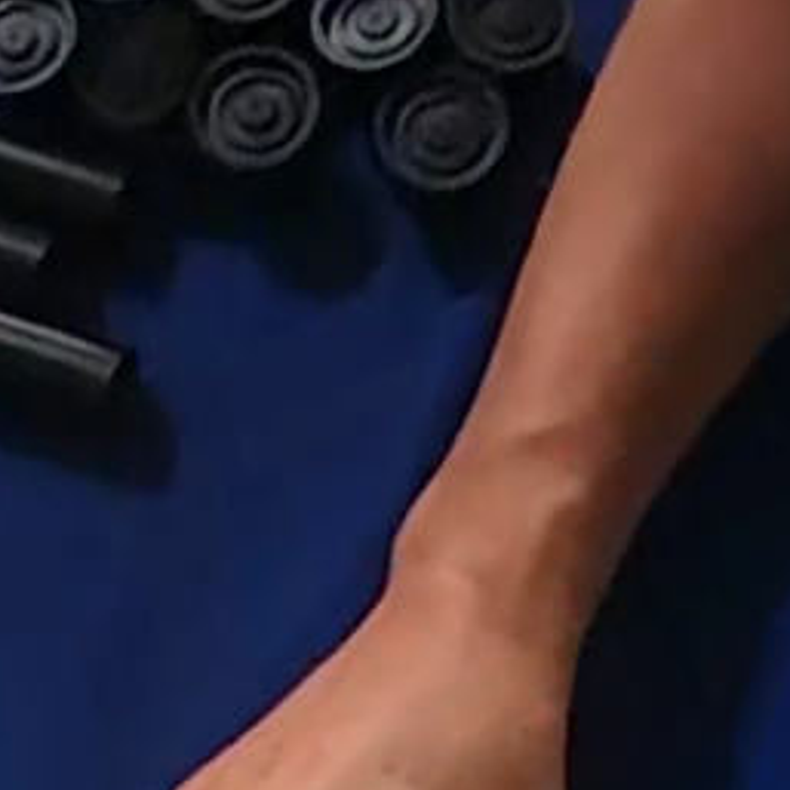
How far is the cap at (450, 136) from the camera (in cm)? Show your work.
Opposite edges: (373, 129), (510, 129)
Physical span ~ 3.7 cm
Apparent span = 510 - 373 = 137 px
Focal length ~ 1730 px
Distance from the camera = focal length * physical span / apparent span = 1730 * 3.7 / 137 = 46.7 cm
